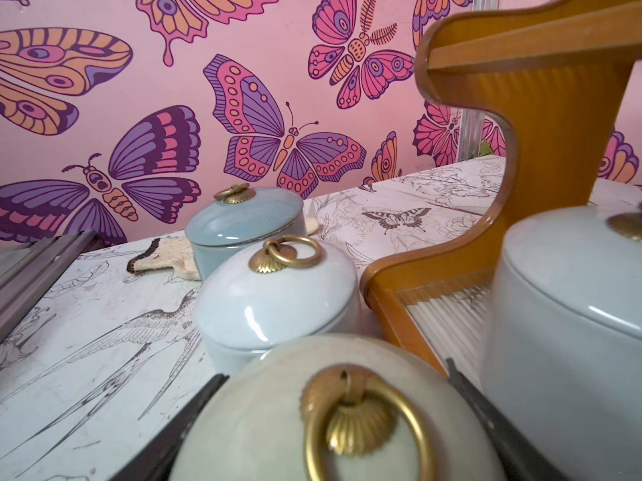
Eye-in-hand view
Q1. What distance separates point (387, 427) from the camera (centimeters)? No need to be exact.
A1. Maybe 6 centimeters.

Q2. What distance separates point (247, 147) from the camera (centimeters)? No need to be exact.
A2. Maybe 46 centimeters.

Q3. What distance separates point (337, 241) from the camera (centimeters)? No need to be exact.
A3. Maybe 32 centimeters.

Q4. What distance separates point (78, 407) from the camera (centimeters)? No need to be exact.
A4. Maybe 18 centimeters.

